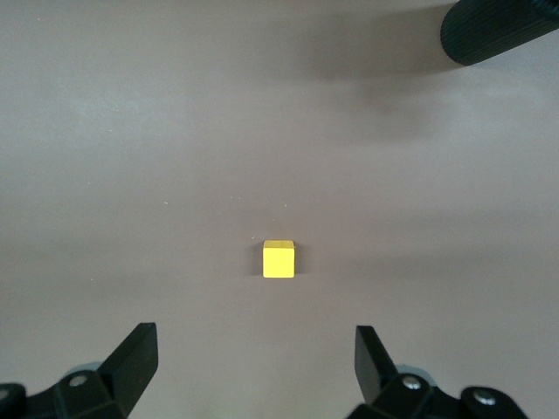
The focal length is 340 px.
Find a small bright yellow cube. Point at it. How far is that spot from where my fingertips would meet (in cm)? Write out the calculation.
Where the fingertips would meet: pixel (259, 333), depth ≈ 16.4 cm
Small bright yellow cube: pixel (278, 252), depth ≈ 53.4 cm
Ahead = object depth - fingertip depth = 53.4 - 16.4 = 37.0 cm
Right of the fingertips ≈ 0.5 cm
Down from the fingertips ≈ 0.6 cm
Total distance = √(ahead² + right² + down²) = √(37.0² + 0.5² + 0.6²) = 37.0 cm
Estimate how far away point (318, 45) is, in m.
0.52
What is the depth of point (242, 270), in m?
0.59
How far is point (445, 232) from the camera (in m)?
0.58
